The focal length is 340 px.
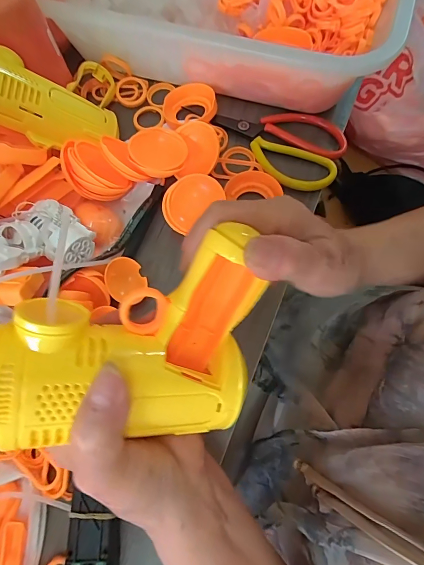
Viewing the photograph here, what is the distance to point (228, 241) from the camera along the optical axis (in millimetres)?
170

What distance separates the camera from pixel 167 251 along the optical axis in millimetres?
324

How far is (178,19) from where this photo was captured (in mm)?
389

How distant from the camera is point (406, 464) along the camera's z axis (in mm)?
175

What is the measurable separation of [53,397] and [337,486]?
0.179m

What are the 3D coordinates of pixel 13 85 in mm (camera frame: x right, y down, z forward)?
(-164, -163, 284)

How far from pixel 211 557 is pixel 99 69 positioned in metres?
0.440

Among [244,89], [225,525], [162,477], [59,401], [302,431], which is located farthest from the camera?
[244,89]

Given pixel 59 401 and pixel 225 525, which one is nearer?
pixel 59 401

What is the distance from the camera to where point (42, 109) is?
11.84 inches

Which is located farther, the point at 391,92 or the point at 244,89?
the point at 391,92

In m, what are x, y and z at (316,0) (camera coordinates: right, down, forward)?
(0.104, -0.282, 0.343)

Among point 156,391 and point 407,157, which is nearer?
point 156,391

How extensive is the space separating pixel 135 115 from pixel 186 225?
15.6 cm

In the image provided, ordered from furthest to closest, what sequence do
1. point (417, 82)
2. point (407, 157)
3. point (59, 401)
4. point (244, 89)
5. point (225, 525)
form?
point (407, 157) > point (417, 82) > point (244, 89) > point (225, 525) > point (59, 401)

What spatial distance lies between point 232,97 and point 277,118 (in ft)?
0.191

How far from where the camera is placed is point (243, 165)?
351 millimetres

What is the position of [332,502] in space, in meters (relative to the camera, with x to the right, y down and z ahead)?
(0.074, 0.134, 0.210)

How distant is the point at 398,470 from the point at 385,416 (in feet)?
0.111

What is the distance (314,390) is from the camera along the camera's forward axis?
30.8 cm

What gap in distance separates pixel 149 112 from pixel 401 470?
39.3 centimetres

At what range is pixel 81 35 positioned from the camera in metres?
0.358

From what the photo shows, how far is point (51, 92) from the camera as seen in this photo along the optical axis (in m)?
0.306
